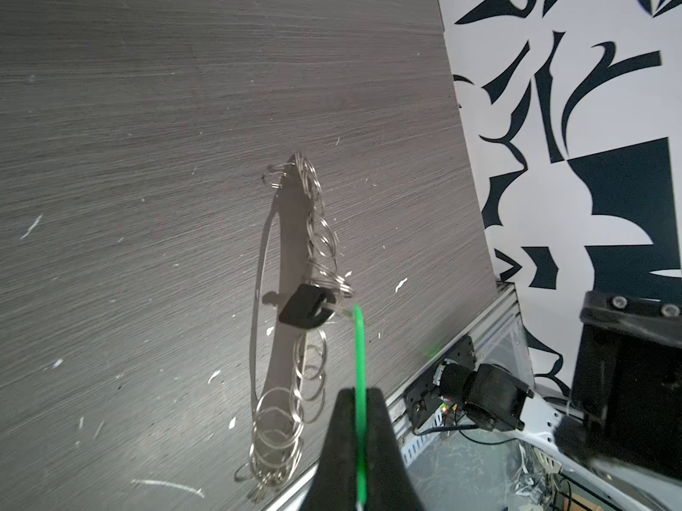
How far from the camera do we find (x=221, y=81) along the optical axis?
1.142ft

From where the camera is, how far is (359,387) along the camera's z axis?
0.274ft

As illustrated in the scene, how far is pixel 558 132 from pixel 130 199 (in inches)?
27.04

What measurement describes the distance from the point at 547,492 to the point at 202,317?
3.122 ft

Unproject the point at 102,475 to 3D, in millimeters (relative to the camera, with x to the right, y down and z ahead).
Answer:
(-227, 197, 297)

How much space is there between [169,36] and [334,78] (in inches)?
8.42

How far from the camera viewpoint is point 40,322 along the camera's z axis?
27.3 cm

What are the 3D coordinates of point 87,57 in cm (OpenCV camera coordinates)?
(-24.5, -18.0, 28.5)

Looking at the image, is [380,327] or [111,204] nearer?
[111,204]

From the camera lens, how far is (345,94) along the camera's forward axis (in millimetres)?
441

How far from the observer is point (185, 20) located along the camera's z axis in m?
0.327

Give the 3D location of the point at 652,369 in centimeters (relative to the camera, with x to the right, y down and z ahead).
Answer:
(17.7, 6.1, 15.4)

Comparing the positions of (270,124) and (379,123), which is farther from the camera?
(379,123)

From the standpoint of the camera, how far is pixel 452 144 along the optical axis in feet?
1.904

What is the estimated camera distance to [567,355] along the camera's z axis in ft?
2.117

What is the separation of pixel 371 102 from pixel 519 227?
0.438 metres

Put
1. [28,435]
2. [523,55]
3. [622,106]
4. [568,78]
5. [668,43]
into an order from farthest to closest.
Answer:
[523,55] → [568,78] → [622,106] → [668,43] → [28,435]

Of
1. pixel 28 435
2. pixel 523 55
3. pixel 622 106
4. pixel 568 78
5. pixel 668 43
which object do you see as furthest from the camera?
pixel 523 55

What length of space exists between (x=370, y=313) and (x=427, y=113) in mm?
375

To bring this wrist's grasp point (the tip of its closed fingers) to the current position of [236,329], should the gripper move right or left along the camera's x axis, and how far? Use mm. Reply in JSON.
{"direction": "left", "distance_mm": 130}

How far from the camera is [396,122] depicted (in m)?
0.498

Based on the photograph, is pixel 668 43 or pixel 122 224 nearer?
pixel 122 224

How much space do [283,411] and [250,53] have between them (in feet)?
1.439

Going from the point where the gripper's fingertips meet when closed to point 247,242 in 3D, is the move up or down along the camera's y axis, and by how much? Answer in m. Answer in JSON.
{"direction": "up", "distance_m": 0.064}

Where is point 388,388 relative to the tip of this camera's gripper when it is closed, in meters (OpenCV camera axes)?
(0.078, 0.161, 0.389)

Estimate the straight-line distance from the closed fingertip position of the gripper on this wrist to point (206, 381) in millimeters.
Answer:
306

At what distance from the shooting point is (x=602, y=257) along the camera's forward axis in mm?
526
